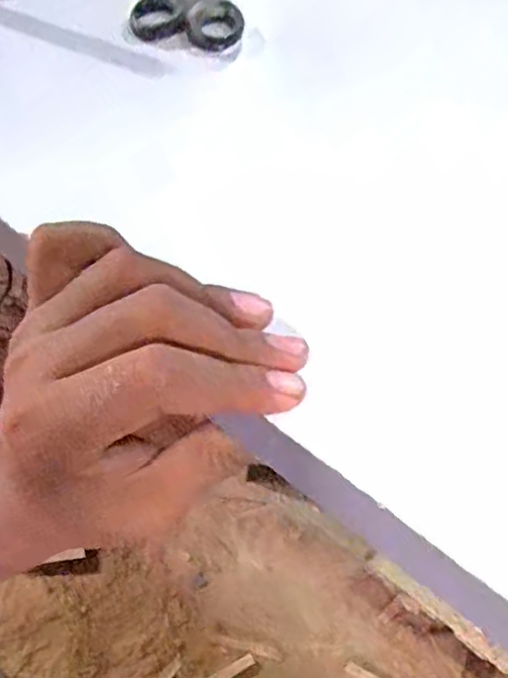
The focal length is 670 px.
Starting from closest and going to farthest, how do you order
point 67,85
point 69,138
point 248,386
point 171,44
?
point 248,386, point 171,44, point 67,85, point 69,138

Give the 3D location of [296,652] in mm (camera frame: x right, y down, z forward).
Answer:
(66, 459, 928)

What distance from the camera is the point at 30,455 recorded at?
206 mm

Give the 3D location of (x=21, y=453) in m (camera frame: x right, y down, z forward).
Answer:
(-0.075, 0.037, 0.205)

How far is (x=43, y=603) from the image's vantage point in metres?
0.92

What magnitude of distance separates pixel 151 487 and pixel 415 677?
868 millimetres

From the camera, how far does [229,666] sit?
891 millimetres

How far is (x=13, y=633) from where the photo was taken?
87.7 centimetres

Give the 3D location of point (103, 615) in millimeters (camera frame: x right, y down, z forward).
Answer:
(-223, 415, 922)

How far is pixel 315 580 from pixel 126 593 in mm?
295

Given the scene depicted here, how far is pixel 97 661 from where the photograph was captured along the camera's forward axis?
2.839 feet

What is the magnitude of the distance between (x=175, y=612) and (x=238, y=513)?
200mm

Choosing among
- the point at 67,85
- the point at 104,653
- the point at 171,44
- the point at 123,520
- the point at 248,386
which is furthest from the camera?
the point at 104,653

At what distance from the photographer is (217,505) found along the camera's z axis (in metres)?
1.06

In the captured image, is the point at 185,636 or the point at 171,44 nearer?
the point at 171,44

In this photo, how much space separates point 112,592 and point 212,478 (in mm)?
815

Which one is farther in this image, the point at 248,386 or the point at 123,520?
the point at 123,520

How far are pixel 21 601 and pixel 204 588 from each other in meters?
0.28

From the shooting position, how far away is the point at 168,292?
0.22 metres

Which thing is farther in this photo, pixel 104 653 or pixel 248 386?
pixel 104 653

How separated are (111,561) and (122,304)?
0.85m

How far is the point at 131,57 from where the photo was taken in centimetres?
37.9

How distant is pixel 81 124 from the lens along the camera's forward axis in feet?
2.13
